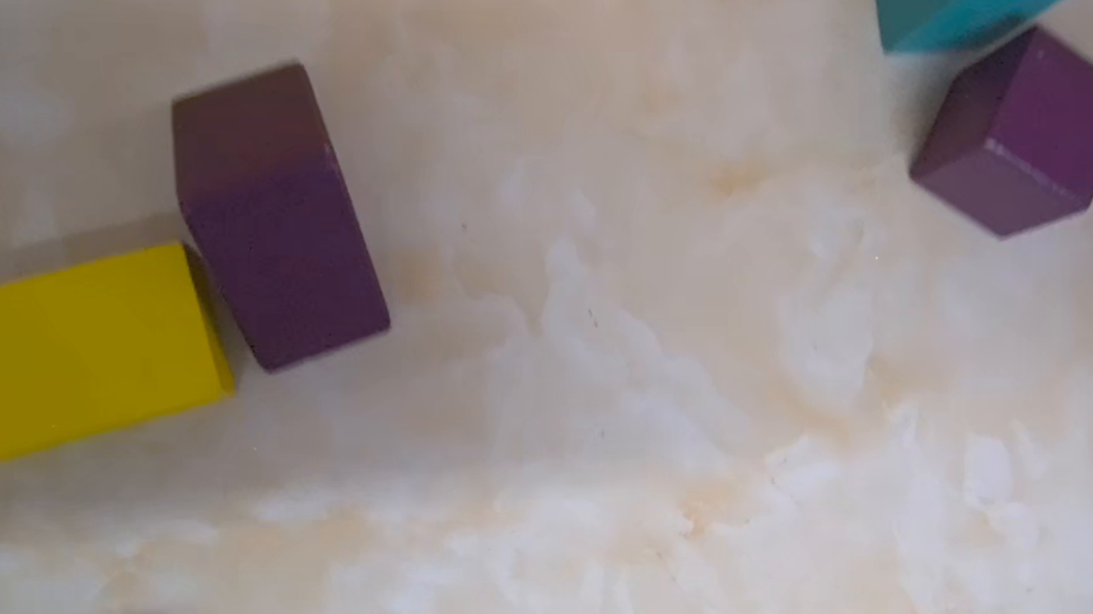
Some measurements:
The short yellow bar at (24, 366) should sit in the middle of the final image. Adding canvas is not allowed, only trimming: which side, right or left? right
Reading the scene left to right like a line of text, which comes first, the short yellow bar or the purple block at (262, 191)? the short yellow bar
